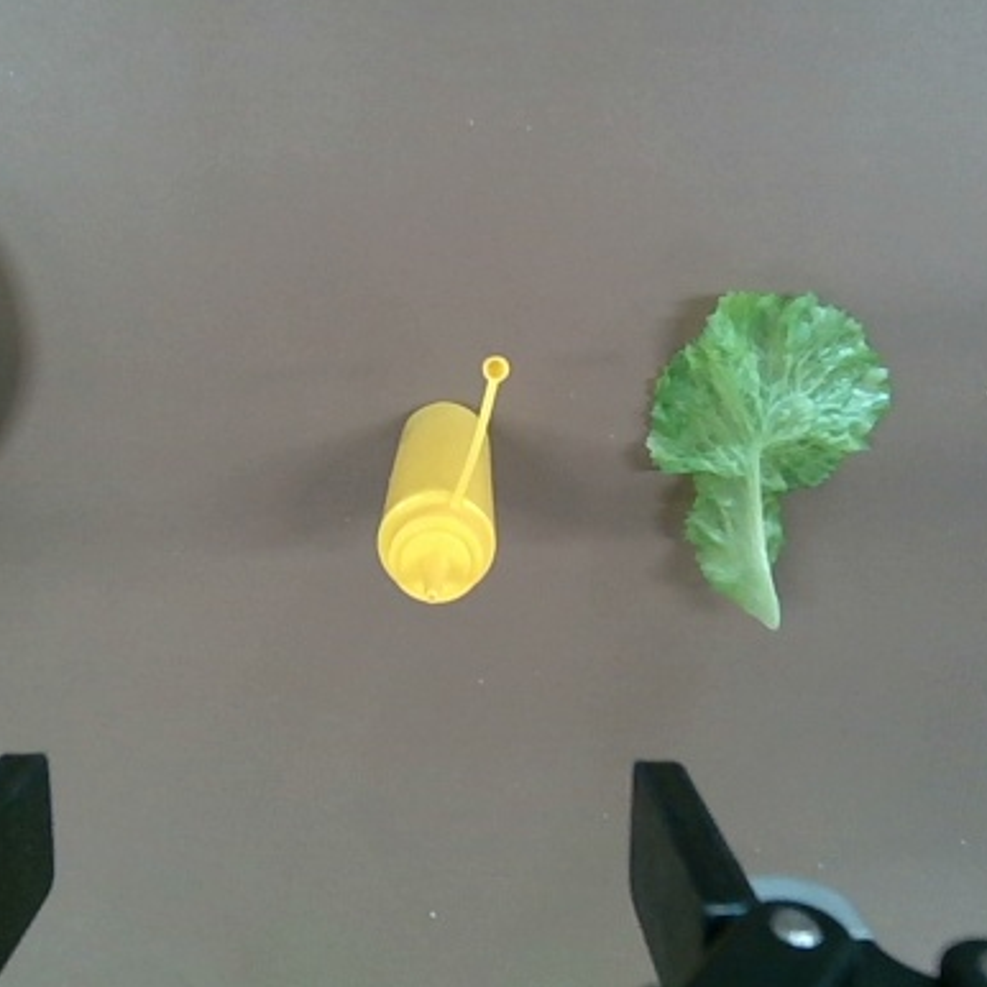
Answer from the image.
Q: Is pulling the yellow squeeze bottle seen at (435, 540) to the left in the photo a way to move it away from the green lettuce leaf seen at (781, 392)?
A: yes
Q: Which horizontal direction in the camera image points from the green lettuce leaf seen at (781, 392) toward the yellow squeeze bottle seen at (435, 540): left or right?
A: left
